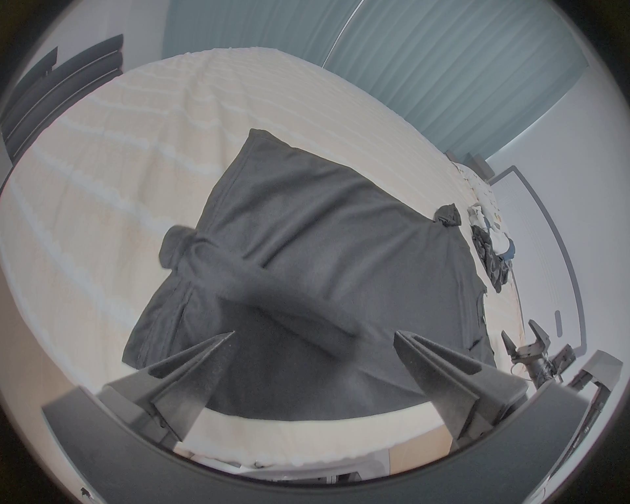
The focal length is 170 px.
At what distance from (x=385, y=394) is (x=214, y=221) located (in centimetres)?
23.6

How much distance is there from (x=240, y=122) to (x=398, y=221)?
0.284 metres

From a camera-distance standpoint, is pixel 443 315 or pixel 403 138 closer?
pixel 443 315

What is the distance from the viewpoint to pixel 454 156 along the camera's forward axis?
1.237 meters

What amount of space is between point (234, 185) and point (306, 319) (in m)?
0.144

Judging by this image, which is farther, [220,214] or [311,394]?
[220,214]

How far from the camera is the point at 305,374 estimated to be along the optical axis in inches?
4.57

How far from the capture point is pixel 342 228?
0.620 feet

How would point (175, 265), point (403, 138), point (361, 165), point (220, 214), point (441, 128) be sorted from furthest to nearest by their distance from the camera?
1. point (441, 128)
2. point (403, 138)
3. point (361, 165)
4. point (220, 214)
5. point (175, 265)

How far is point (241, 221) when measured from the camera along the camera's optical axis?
5.57 inches

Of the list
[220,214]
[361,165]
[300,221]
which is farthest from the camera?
[361,165]

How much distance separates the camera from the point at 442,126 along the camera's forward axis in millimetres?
1067

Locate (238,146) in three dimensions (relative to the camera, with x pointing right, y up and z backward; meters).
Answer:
(-0.096, 0.134, -0.183)

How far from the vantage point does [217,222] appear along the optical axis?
134 millimetres

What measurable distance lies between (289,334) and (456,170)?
4.885 feet

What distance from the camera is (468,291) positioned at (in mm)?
293

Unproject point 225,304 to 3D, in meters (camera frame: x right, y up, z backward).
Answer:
(-0.065, -0.038, -0.113)

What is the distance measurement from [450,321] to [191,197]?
1.284ft

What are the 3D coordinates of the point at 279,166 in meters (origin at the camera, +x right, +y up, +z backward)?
(-0.041, 0.101, -0.186)

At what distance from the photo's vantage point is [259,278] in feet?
0.413

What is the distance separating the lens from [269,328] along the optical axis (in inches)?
4.72

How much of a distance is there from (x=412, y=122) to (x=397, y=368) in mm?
1764

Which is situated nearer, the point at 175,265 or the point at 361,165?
the point at 175,265
